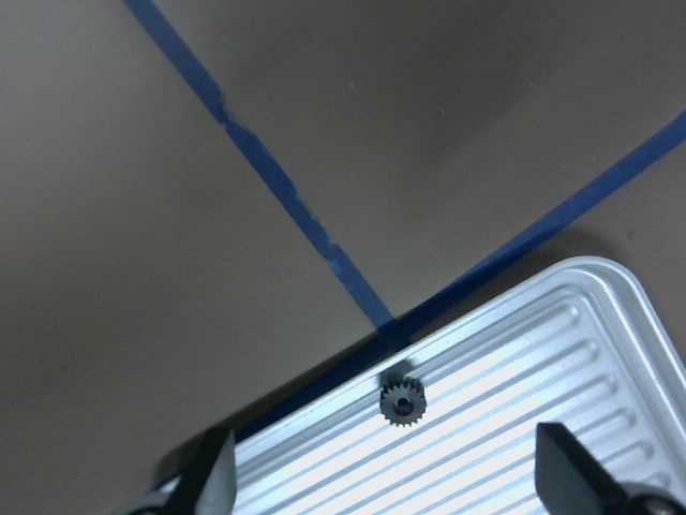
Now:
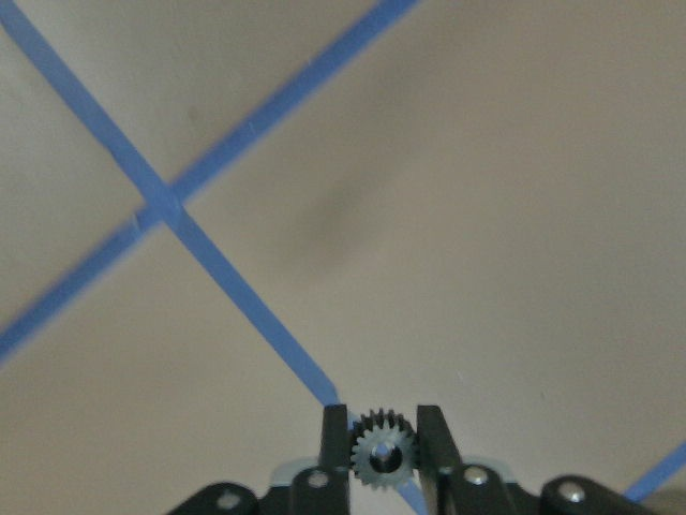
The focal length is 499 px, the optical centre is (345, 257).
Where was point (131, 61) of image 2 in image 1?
out of view
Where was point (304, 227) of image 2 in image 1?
out of view
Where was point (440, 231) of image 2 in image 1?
out of view
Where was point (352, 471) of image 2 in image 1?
on the gripper
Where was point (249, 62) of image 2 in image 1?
out of view
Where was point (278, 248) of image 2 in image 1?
out of view
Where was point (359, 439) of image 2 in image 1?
on the gripper
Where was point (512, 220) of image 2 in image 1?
out of view
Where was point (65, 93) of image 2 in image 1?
out of view
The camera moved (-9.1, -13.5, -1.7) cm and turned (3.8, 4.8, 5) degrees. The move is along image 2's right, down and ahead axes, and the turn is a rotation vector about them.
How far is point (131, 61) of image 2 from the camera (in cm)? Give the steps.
Match in image 1: out of view, so can't triangulate
Estimated depth: about 20.7 cm
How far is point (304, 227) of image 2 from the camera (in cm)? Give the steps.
Match in image 1: out of view, so can't triangulate
Estimated depth: about 22.2 cm
